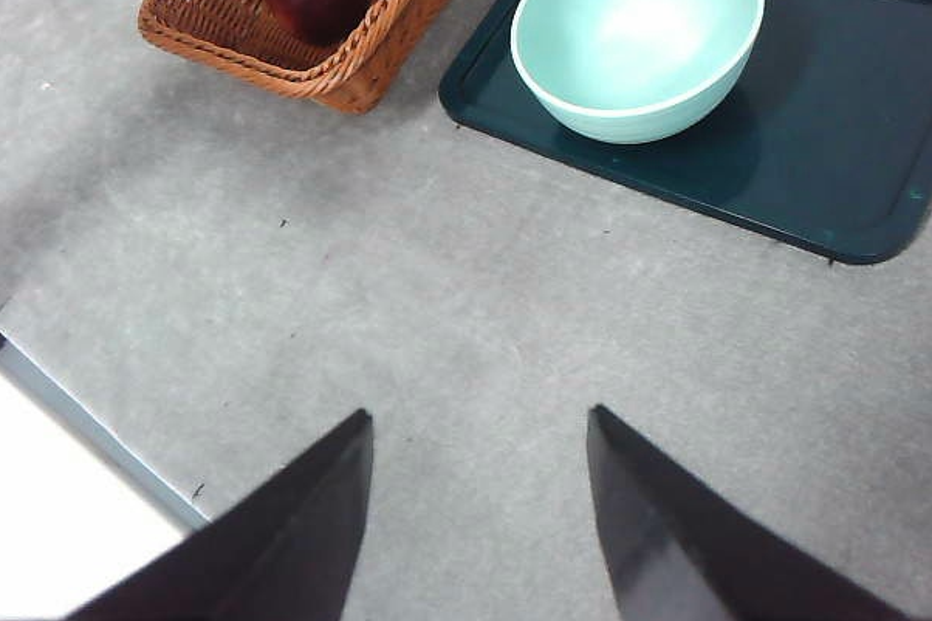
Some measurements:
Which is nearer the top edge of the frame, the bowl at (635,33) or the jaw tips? the bowl at (635,33)
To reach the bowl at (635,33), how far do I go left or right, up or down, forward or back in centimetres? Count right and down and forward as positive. [8.8, -5.0, 30.5]
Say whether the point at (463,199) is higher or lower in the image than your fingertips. higher
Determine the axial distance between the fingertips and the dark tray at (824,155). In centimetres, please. 22.8
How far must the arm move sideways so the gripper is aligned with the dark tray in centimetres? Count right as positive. 16.6
